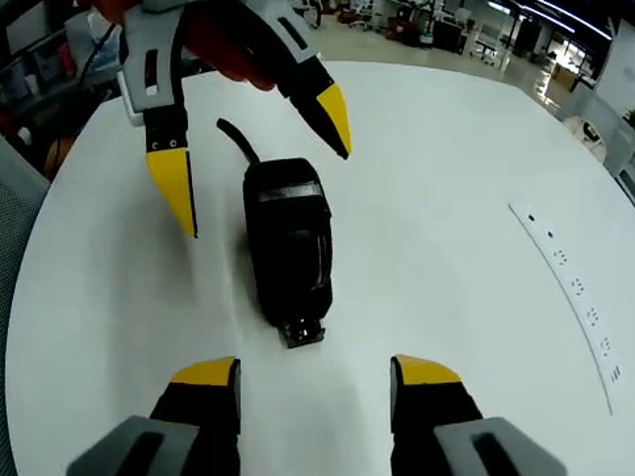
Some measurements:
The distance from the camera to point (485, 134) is 370 millimetres.
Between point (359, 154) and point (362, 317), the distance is 185 millimetres.
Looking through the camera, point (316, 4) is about 3315 millimetres away.
